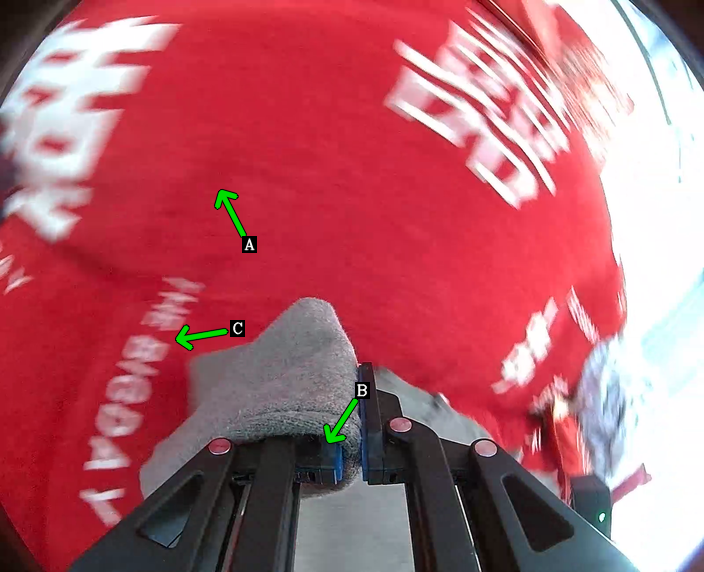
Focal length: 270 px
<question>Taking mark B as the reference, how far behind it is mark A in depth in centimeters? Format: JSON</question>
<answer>{"value_cm": 17.8}</answer>
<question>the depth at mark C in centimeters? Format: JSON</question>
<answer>{"value_cm": 24.0}</answer>
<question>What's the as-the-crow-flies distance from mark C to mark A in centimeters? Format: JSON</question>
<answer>{"value_cm": 16.0}</answer>
